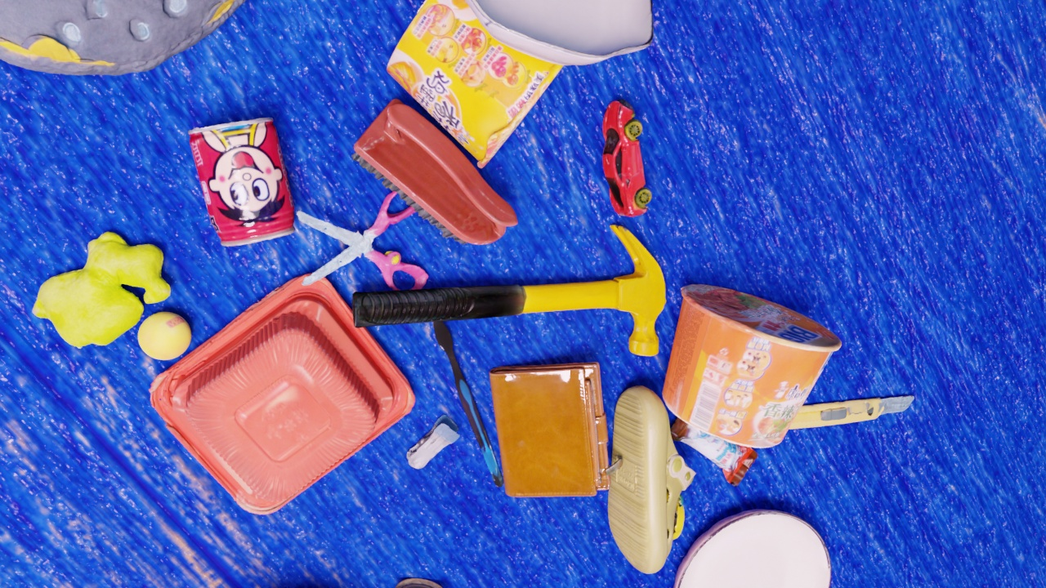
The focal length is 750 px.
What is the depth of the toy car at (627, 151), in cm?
68.9
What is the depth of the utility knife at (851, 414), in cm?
83.2
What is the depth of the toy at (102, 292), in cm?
61.0
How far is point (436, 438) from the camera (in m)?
0.702
